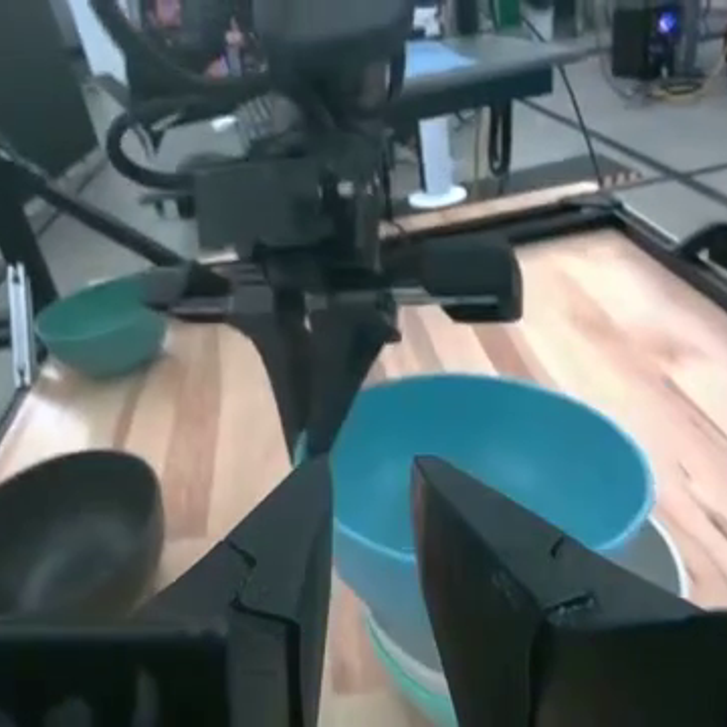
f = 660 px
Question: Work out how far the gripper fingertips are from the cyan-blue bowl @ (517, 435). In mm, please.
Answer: 236 mm

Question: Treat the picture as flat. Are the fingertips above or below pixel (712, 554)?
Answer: above

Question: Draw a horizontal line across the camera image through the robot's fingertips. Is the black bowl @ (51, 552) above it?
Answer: no

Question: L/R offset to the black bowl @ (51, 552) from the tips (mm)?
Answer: 199 mm to the left

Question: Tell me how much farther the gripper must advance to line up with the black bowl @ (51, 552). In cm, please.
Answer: 30 cm

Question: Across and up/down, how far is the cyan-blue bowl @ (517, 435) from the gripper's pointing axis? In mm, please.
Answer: 94 mm to the right; 90 mm down

